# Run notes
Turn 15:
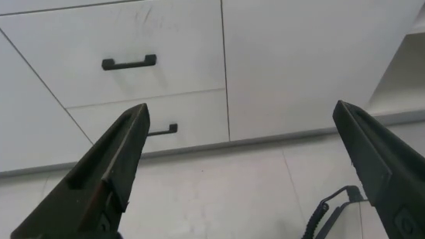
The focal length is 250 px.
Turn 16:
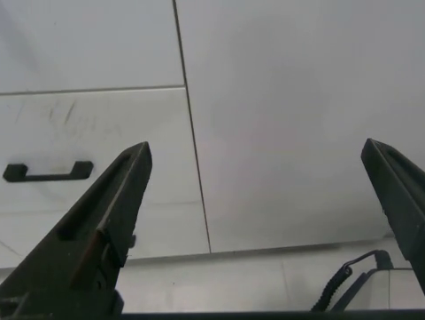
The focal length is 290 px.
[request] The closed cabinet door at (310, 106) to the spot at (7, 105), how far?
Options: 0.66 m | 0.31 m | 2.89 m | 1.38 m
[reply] 0.31 m
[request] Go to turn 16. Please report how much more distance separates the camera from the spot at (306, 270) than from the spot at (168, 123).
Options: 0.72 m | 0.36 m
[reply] 0.36 m
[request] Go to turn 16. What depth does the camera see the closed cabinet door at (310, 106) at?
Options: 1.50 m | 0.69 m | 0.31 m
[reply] 0.31 m
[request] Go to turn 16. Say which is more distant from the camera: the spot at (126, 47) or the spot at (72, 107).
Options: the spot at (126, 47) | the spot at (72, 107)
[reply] the spot at (72, 107)
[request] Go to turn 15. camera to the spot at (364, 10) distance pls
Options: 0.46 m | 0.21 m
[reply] 0.46 m
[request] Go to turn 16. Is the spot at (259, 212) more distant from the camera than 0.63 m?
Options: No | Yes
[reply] No
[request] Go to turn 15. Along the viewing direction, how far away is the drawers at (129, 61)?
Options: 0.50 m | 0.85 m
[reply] 0.50 m
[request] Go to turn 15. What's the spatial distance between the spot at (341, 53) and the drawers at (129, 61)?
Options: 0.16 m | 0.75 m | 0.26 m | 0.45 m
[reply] 0.45 m
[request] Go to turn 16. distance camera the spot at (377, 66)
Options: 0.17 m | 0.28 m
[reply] 0.28 m
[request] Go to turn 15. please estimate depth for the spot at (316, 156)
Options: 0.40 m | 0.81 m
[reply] 0.81 m
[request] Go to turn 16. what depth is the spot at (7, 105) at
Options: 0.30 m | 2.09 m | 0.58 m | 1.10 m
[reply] 0.30 m
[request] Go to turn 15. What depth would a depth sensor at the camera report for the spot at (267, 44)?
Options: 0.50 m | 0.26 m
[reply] 0.50 m
